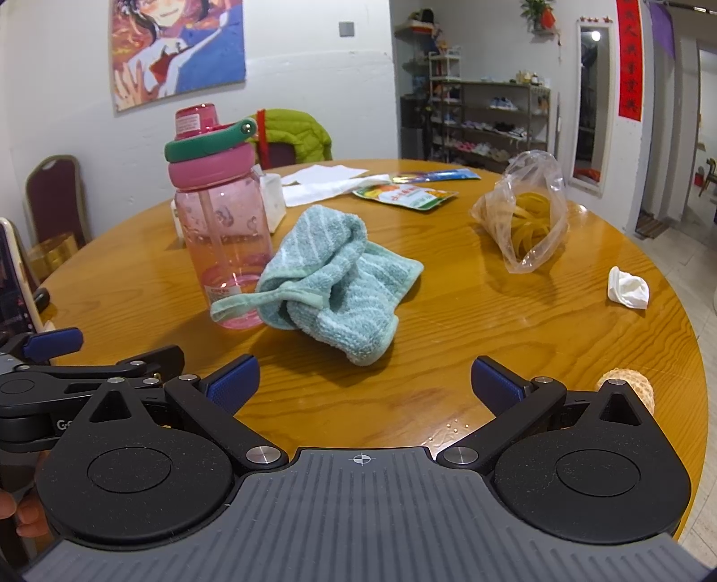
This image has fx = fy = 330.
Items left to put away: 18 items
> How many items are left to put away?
There are 18 items left to put away.
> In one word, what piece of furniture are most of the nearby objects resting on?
Table
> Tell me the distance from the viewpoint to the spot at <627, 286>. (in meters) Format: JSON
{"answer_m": 0.263}
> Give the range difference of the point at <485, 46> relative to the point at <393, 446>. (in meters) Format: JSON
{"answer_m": 2.350}
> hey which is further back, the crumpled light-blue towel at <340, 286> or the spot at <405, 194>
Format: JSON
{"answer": "spot at <405, 194>"}
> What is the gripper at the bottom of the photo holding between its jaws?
The gripper isn't holding anything; its jaws are open and empty.
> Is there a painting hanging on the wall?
Yes, a colourful painting hangs on the wall.
